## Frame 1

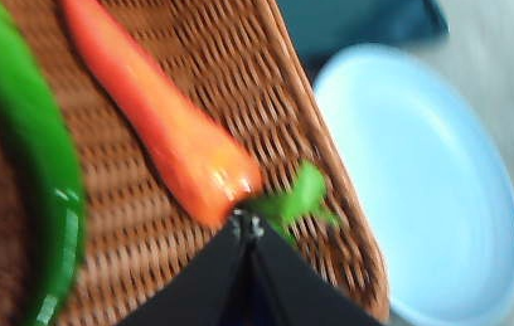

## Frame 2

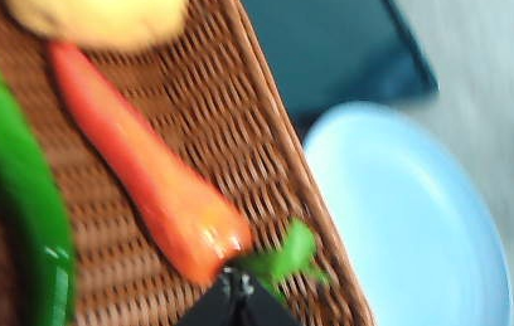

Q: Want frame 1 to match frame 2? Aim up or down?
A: up
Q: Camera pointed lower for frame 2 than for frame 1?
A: no
